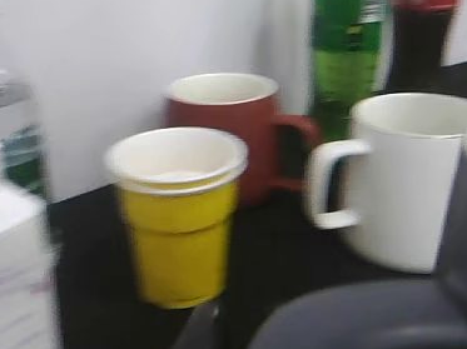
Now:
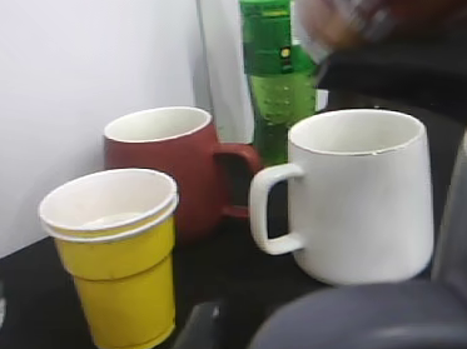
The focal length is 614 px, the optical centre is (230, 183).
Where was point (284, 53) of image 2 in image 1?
[353, 30]
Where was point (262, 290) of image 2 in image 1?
[310, 263]
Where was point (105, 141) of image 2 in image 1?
[165, 101]
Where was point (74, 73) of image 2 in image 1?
[142, 29]
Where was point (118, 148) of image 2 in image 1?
[178, 108]
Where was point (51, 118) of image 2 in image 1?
[116, 71]
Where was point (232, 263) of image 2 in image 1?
[281, 233]
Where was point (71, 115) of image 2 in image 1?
[135, 71]
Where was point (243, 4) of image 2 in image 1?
out of view
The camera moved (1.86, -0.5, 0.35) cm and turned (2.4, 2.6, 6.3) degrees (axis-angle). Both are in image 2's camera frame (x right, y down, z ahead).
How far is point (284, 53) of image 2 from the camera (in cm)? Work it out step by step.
Same point in image 1: (353, 30)
Lens distortion: small
Without the rotation = (353, 30) rotated by (-2.4, -2.6, -6.3) degrees = (307, 47)
Parallax in x = 307 - 284 = 23 px
Pixels from centre = 307 - 230 = 77 px
Depth = (focal length * move right - pixels from centre * move ahead) / parallax = (614 * 1.86 - 77 * 0.35) / 23 = (1142.04 - 26.95) / 23 = 1115.09 / 23 = 48.5 cm
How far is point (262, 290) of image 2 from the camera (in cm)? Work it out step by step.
Same point in image 1: (310, 263)
Lens distortion: small
Without the rotation = (310, 263) rotated by (-2.4, -2.6, -6.3) degrees = (292, 281)
Parallax in x = 292 - 262 = 30 px
Pixels from centre = 292 - 230 = 62 px
Depth = (focal length * move right - pixels from centre * move ahead) / parallax = (614 * 1.86 - 62 * 0.35) / 30 = (1142.04 - 21.7) / 30 = 1120.34 / 30 = 37.3 cm
